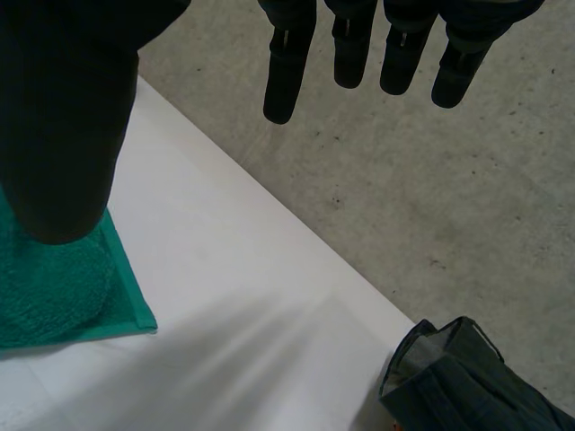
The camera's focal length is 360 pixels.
I need to know which of pixel (457,344) and pixel (205,391) is farther from the camera. Answer: Pixel (457,344)
Please compare pixel (375,212) and pixel (191,216) and say which is nearer to the camera. Answer: Pixel (191,216)
What distance separates pixel (533,171) from the camera? A rough figure will do. Answer: 22 inches
Camera distance of pixel (465,279)? A rough figure will do. Answer: 24 inches
Please report the distance between the lens and pixel (462,302). A rough figure will do. Answer: 24 inches
